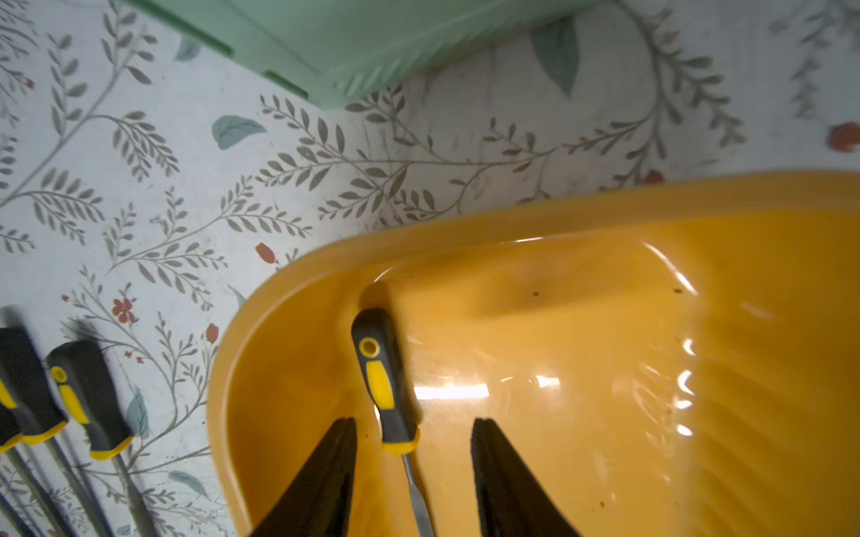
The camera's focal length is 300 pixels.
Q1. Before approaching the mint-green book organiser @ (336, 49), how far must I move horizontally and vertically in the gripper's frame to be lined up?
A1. left: 22 mm, then up: 99 mm

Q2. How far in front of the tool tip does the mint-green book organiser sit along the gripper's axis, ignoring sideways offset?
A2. 31 mm

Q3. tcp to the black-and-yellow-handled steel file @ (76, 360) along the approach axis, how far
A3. 49 mm

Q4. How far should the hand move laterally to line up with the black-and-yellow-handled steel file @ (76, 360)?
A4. left: 170 mm

